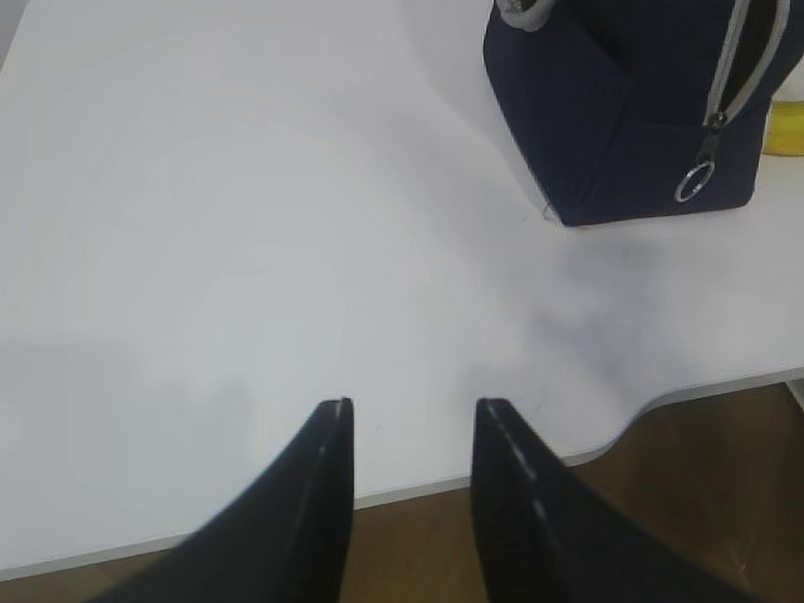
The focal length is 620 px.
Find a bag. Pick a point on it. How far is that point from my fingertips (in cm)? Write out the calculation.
Where the fingertips would meet: at (416, 463), depth ≈ 12.0 cm
Bag: at (604, 112), depth ≈ 38.7 cm
Ahead = object depth - fingertip depth = 38.7 - 12.0 = 26.7 cm
Right of the fingertips ≈ 12.4 cm
Down from the fingertips ≈ -14.0 cm
Total distance = √(ahead² + right² + down²) = √(26.7² + 12.4² + (-14.0)²) = 32.6 cm
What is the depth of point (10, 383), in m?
0.39
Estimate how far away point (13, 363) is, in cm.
39.6
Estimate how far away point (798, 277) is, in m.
0.43
